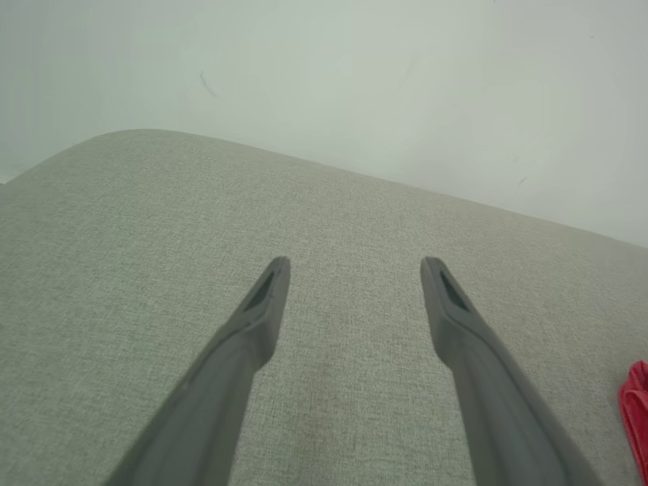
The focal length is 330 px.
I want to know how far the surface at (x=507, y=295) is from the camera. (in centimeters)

26.7 centimeters

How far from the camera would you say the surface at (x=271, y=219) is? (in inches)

11.7 inches

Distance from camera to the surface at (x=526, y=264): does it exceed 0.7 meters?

nope

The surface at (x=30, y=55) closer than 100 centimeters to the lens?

yep

